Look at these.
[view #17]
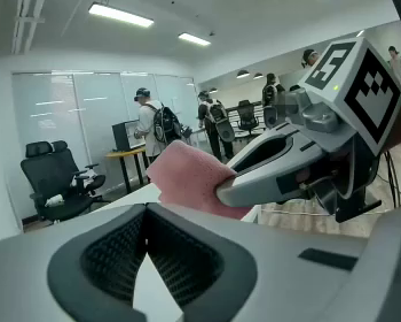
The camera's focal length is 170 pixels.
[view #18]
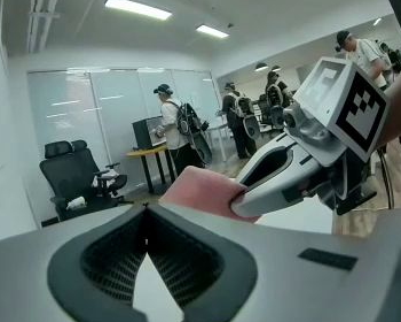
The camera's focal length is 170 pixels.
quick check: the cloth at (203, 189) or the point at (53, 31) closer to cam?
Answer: cloth at (203, 189)
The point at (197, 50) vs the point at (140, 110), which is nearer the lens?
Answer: point at (140, 110)
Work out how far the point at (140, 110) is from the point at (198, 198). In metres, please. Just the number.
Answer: 3.47
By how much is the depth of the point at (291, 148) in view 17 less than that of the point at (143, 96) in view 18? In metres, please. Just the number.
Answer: 3.16
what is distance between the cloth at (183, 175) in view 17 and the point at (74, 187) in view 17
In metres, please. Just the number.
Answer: 2.39
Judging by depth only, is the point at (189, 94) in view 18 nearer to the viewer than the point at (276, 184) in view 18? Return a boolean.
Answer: False
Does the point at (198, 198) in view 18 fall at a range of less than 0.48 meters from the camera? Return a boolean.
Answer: True
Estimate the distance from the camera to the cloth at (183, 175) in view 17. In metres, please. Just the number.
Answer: 0.19
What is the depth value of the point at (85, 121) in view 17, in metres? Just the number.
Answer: 2.58
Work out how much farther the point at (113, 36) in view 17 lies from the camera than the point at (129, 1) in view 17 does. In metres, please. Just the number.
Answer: 0.64
